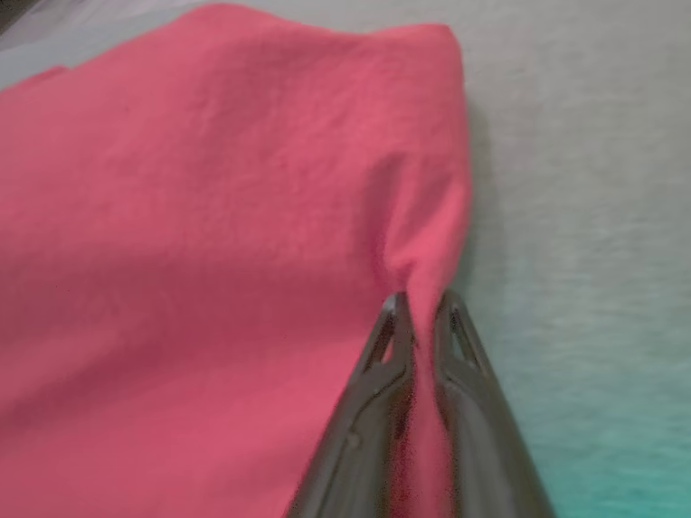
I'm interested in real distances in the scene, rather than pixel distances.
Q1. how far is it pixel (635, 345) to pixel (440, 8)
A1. 15.9 cm

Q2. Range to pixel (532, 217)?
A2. 10.4 cm

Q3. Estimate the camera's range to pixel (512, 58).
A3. 14.1 cm

